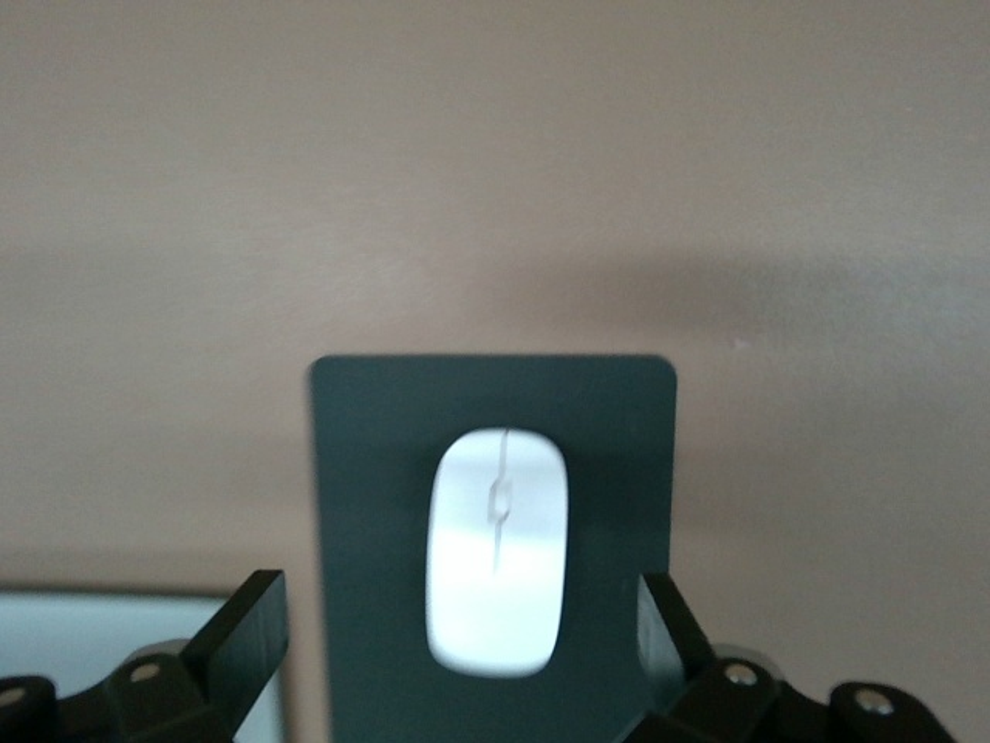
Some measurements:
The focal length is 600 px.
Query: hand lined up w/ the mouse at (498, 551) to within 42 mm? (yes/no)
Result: Yes
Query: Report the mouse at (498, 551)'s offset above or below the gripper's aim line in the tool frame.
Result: Go 21 mm down.
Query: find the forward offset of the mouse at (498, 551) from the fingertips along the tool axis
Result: That'd be 93 mm.
